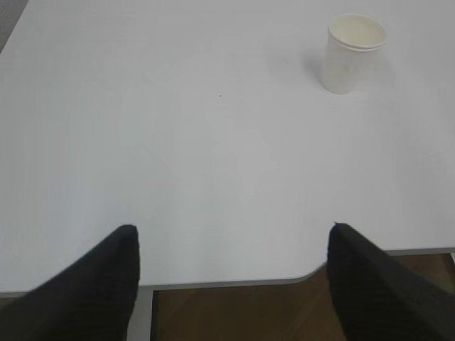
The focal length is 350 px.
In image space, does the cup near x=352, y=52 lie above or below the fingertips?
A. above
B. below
A

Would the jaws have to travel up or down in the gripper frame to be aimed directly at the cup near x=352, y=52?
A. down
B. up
B

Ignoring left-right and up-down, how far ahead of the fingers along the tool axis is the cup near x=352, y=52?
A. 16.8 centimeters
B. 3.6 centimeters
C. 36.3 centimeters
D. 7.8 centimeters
C

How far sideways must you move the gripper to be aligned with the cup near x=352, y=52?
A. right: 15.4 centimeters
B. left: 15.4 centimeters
A

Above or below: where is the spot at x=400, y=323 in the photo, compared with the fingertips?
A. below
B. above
A

